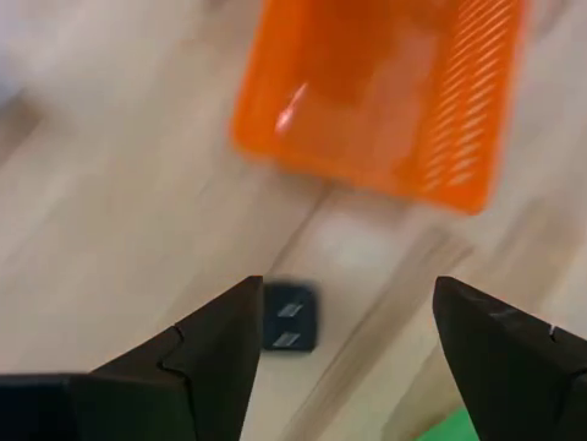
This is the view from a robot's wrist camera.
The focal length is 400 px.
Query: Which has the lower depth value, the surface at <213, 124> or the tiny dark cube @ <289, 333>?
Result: The tiny dark cube @ <289, 333>.
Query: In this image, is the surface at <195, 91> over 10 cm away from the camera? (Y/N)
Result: Y.
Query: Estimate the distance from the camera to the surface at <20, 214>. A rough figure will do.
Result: 22 cm.
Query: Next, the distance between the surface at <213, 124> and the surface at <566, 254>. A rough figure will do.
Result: 24 cm.
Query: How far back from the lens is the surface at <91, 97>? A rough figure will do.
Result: 23 cm.
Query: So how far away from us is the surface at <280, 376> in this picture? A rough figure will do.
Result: 23 cm.
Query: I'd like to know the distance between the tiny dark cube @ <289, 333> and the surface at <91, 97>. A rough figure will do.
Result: 17 cm.
